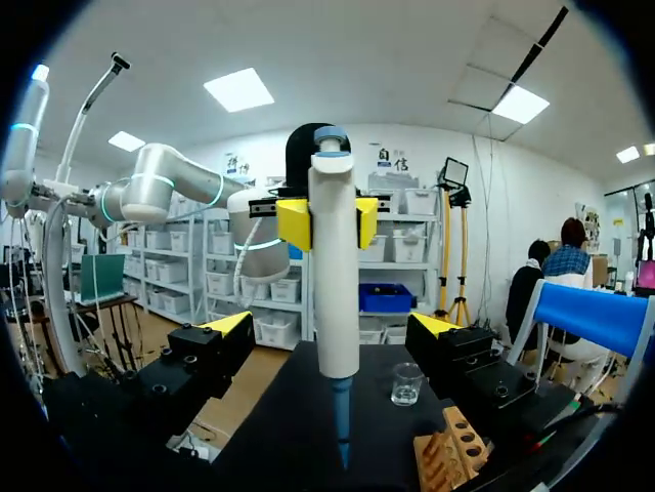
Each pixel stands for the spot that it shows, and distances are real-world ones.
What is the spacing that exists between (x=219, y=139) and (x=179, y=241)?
1658mm

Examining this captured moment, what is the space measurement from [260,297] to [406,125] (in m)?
2.641

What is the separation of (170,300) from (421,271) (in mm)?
3161

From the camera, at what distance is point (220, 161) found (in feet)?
8.779

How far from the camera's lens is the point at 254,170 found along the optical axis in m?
2.585

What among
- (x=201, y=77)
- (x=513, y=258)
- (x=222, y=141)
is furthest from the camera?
(x=222, y=141)

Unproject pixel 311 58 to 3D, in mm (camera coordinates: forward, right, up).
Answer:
(1369, -175, 1557)

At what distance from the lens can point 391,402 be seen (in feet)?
1.154

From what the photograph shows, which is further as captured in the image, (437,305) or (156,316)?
(156,316)

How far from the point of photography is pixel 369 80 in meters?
1.634

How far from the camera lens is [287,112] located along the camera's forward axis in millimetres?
2213

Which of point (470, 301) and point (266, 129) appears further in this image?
point (266, 129)

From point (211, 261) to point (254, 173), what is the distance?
4.183 feet

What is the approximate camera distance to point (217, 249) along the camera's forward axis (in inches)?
83.20

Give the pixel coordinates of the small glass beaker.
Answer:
(406, 383)

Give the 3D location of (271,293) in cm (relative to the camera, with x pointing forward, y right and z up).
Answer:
(200.3, -58.5, -51.7)

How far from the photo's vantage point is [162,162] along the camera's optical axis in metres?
0.361

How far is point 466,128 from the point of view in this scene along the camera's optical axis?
7.020 feet
